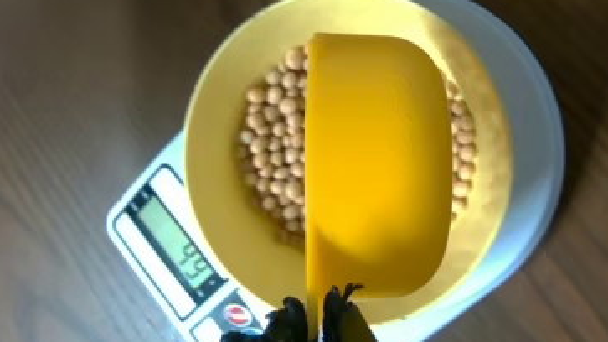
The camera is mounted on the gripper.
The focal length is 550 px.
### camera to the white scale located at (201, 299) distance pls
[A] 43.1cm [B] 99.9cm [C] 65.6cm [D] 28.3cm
D

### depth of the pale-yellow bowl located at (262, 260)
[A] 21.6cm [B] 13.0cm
A

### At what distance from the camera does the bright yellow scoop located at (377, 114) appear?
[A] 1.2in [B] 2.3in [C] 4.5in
C

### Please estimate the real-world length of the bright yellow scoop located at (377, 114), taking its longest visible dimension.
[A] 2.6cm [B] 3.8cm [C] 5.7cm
C

